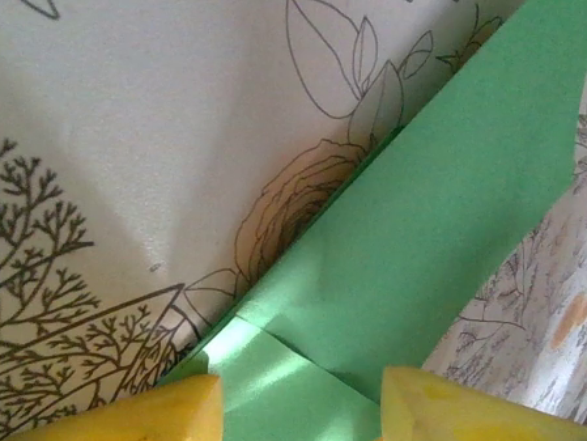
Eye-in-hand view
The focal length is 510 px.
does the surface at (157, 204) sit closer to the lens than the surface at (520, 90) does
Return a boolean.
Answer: True
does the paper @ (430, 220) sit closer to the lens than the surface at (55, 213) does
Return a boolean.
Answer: False
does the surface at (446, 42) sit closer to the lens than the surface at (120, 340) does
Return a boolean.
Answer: False
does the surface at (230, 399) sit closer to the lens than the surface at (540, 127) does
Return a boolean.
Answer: True
